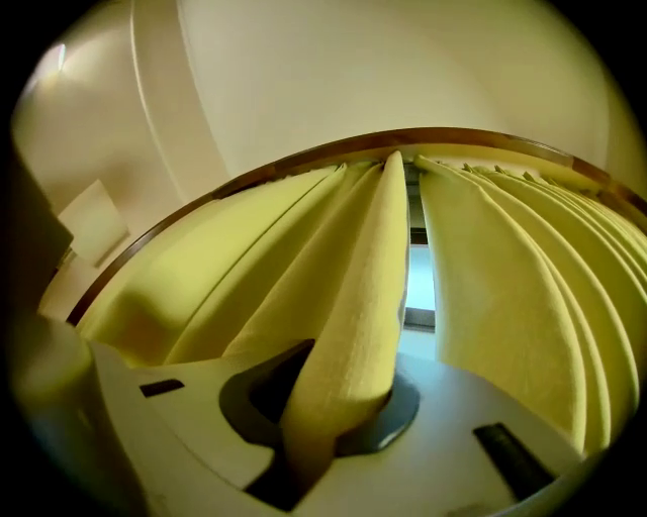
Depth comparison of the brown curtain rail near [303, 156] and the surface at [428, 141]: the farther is the brown curtain rail near [303, 156].
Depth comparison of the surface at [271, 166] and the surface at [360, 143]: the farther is the surface at [271, 166].
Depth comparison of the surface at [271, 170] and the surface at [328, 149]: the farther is the surface at [271, 170].
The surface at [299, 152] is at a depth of 0.669m.
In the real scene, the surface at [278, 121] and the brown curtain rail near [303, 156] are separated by 0.348m, point to point.
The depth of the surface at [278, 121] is 0.695m.
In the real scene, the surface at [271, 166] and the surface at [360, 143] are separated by 0.482m, point to point.
